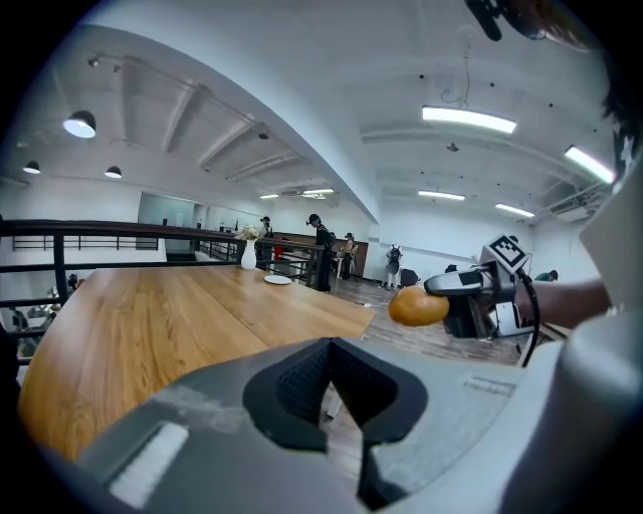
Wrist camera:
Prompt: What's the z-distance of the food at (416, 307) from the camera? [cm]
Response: 18.2 cm

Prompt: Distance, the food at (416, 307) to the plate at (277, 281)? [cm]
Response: 76.4 cm

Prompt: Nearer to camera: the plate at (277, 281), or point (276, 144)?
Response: the plate at (277, 281)

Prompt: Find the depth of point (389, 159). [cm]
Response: 336.7 cm

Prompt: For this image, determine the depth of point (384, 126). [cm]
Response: 235.1 cm

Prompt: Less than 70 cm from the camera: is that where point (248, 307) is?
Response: yep

